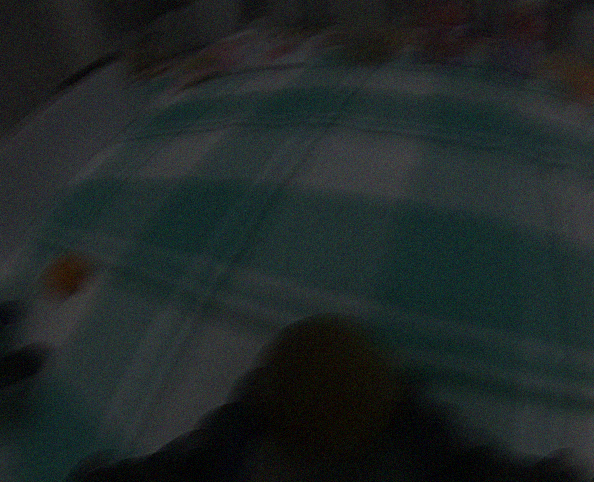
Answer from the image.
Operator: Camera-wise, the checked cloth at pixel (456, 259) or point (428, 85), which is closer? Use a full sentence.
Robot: Of the checked cloth at pixel (456, 259) and point (428, 85), the shallower in depth is the checked cloth at pixel (456, 259).
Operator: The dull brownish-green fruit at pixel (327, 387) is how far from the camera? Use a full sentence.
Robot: From the lens, the dull brownish-green fruit at pixel (327, 387) is about 8 centimetres away.
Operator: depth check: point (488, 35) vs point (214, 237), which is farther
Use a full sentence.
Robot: Looking at point (488, 35) and point (214, 237), the one further back is point (488, 35).
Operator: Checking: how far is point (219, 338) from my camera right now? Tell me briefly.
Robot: Along the camera's viewing axis, point (219, 338) is 14 centimetres out.
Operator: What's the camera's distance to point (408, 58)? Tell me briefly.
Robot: Measured from the camera, point (408, 58) is 39 centimetres away.
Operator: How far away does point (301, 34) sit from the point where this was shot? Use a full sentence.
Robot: Seen from the camera, point (301, 34) lies at a depth of 98 centimetres.
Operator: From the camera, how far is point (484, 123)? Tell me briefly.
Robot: The depth of point (484, 123) is 24 centimetres.
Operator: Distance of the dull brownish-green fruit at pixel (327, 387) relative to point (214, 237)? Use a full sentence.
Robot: Taking depth into account, point (214, 237) and the dull brownish-green fruit at pixel (327, 387) are 13 centimetres apart.
